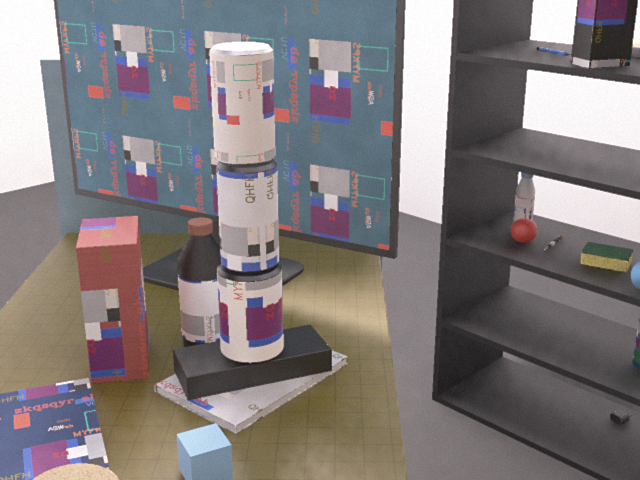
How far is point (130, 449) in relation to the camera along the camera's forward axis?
0.873 meters

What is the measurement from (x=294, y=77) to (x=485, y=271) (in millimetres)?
1203

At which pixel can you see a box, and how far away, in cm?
[230, 376], 95.1 cm

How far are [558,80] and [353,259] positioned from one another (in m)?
1.829

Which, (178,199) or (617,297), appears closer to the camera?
(178,199)

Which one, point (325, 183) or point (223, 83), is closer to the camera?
point (223, 83)

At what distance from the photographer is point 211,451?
802 mm

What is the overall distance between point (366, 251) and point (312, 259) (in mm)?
220

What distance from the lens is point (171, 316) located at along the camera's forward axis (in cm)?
116.5

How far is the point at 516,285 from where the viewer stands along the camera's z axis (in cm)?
287.2

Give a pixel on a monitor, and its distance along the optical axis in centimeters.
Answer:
(167,113), 125.0 centimeters

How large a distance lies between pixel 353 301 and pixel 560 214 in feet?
6.610

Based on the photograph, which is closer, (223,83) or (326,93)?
(223,83)

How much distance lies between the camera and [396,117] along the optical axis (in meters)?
1.065

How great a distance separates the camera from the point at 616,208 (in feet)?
9.424

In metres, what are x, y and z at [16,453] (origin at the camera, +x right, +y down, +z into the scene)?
(-0.310, 0.218, 0.851)

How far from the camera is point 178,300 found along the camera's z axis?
1214mm

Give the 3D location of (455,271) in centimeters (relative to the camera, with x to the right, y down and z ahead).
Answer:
(33.9, 7.9, 208.4)

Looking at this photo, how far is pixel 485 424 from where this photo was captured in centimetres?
208.0
